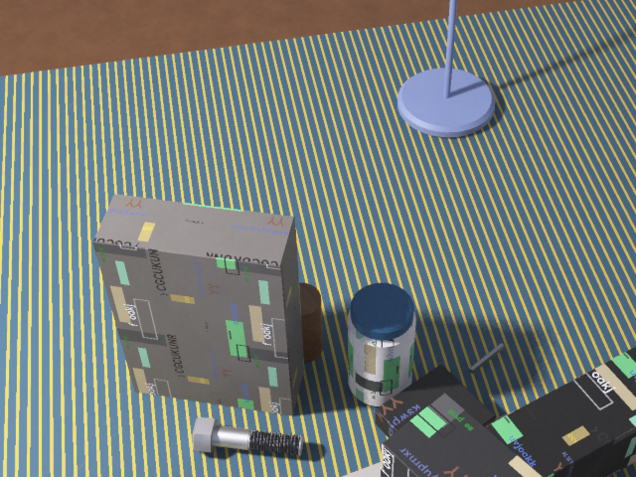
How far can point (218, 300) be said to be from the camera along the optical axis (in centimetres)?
89.7

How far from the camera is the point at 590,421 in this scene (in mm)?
914

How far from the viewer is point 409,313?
3.081ft

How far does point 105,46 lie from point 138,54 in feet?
0.303

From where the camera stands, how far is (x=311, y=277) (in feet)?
3.709

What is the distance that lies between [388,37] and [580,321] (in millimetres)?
515

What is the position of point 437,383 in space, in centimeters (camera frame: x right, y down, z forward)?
(11.5, 13.9, 100.2)

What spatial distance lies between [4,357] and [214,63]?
19.87 inches

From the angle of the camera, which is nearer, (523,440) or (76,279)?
(523,440)

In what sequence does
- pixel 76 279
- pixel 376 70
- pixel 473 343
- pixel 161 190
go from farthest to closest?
1. pixel 376 70
2. pixel 161 190
3. pixel 76 279
4. pixel 473 343

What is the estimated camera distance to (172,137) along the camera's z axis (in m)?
1.285

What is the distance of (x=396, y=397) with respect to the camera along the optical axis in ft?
3.256

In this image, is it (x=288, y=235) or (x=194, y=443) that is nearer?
(x=288, y=235)

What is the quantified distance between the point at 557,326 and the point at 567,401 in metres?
0.163

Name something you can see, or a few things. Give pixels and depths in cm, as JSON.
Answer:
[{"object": "jar", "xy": [381, 342], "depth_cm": 93.9}]

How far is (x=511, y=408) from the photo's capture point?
101.4 cm

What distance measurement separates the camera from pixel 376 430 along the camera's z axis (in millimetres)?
1002

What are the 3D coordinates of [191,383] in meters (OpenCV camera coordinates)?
(-0.122, 0.139, 1.005)
